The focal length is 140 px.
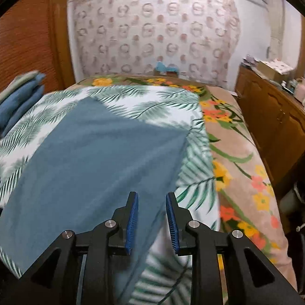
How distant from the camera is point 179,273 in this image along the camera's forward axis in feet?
0.314

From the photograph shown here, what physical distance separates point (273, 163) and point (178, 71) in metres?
1.514

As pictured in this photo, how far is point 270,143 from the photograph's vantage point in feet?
3.424

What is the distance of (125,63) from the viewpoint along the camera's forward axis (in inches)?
70.20

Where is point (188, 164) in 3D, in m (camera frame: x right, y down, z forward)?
(0.045, 0.015, 0.183)

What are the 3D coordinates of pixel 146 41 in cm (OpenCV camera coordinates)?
(-7.6, -144.6, 154.6)

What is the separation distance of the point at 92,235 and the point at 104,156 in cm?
13.3

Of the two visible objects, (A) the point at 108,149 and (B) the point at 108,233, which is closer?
(B) the point at 108,233

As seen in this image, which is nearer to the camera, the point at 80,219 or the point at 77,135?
the point at 80,219

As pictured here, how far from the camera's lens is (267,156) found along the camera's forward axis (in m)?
1.073

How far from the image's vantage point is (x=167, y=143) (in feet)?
0.667

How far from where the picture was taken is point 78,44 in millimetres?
1568

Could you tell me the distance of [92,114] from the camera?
0.836 feet

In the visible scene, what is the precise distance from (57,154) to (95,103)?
0.150 m

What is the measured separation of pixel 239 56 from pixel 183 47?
0.780m

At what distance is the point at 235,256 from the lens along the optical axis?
0.160ft

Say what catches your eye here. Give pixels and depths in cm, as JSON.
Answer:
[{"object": "teal pants", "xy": [97, 159], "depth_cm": 18.3}]

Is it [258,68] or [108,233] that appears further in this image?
[258,68]
